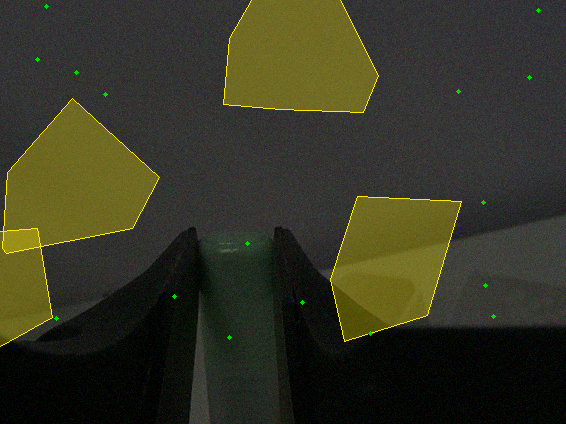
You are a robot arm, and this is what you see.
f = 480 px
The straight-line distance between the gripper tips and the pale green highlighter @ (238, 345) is 31 mm.
